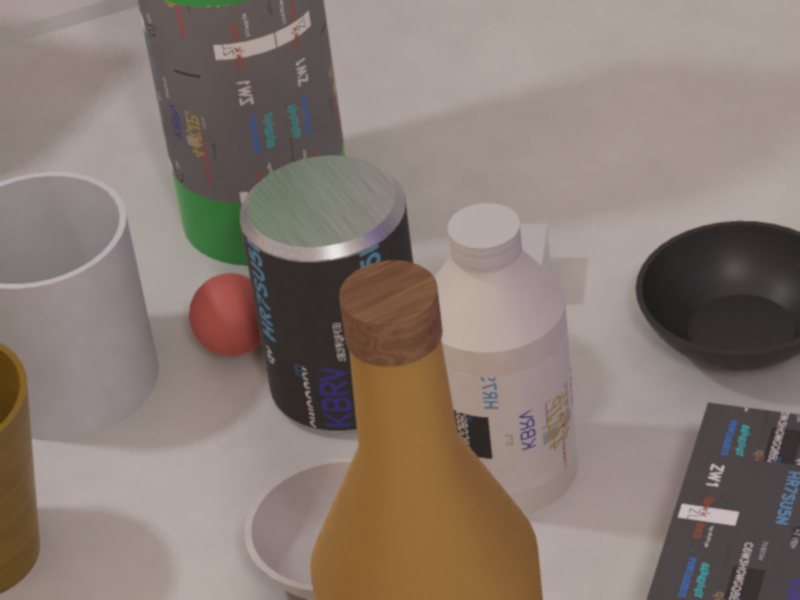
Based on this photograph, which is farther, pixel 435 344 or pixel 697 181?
pixel 697 181

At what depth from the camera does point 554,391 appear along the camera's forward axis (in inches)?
42.27

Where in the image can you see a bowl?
[726, 294]

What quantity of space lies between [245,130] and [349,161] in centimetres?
9.0

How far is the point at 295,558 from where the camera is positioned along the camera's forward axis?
1.094 metres

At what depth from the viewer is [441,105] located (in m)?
1.349

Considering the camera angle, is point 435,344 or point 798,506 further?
point 798,506

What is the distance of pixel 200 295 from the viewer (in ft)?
3.904

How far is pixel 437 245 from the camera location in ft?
4.127

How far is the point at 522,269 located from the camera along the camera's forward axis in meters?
1.048

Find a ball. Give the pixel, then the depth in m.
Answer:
(225, 315), 1.181 m

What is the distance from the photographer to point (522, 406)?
106.7 cm

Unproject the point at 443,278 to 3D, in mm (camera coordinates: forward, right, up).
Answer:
(1056, 18, 9)

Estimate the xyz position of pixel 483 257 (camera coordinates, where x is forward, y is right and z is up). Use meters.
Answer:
(1.034, 0.034, 0.017)

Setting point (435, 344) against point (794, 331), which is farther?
point (794, 331)

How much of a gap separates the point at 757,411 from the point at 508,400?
0.104 meters

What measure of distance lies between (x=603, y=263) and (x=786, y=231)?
0.095 m

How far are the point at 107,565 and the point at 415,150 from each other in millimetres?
319

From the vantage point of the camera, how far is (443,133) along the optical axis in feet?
4.363
